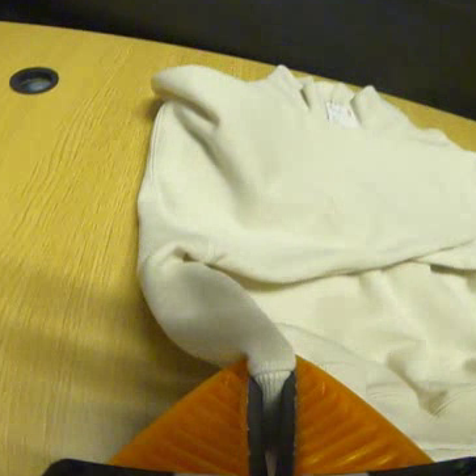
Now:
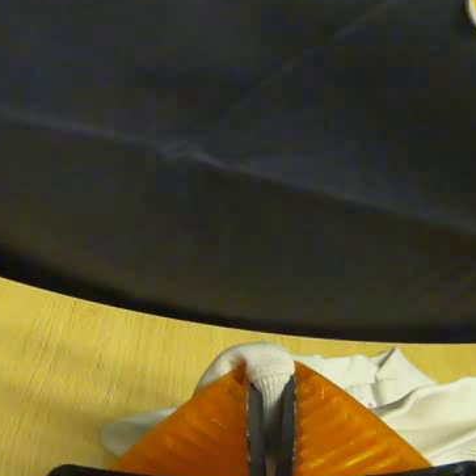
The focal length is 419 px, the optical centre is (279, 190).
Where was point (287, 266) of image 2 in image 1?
[285, 9]
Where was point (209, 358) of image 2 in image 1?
[232, 71]
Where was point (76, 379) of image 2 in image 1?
[142, 72]
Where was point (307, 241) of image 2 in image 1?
out of view
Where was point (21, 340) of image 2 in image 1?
[102, 56]
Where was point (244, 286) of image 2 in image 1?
[257, 26]
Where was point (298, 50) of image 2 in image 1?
out of view
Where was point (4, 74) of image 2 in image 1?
out of view
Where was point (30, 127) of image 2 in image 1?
out of view
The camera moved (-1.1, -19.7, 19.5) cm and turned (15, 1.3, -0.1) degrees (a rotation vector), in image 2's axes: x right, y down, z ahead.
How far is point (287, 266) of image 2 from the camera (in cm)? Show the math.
Same point in image 1: (285, 9)
Lens distortion: too large to triangulate
Estimated depth ≈ 34.3 cm
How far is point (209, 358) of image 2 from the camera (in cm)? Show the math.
Same point in image 1: (232, 71)
Lens distortion: too large to triangulate
Estimated depth ≈ 32.9 cm
